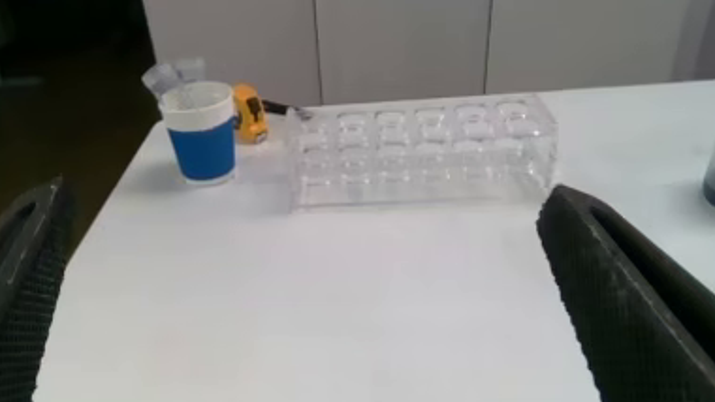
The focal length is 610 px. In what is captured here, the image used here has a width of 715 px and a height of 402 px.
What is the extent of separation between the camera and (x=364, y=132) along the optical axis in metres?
0.57

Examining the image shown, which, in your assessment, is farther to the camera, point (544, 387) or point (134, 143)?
point (134, 143)

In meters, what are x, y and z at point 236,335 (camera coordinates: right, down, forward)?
(-0.090, 0.099, 0.439)

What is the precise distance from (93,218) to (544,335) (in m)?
1.88

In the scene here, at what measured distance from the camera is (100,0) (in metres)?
3.68

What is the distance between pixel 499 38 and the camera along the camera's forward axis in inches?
57.73

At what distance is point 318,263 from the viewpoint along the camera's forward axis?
0.51 metres

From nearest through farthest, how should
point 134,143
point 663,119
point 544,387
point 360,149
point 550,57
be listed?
1. point 544,387
2. point 360,149
3. point 663,119
4. point 550,57
5. point 134,143

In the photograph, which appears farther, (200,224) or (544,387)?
(200,224)

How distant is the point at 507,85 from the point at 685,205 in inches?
38.72

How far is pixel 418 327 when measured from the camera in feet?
1.45

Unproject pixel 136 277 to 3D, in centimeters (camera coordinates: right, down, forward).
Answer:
(-19.0, 6.6, 50.0)

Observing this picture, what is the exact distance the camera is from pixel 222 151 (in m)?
0.62

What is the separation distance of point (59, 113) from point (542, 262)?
110.28 inches

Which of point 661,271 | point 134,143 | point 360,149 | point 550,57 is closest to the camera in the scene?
point 661,271

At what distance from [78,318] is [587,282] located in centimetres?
44.2

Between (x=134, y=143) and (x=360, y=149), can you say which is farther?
(x=134, y=143)

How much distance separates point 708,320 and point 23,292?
3.85 inches

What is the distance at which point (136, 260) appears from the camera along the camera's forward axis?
0.52m

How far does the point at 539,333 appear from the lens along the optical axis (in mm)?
435

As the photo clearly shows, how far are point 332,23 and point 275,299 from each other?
1.11 metres

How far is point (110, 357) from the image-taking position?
1.381ft

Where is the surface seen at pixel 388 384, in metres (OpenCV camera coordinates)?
(0.019, 0.119, 0.399)
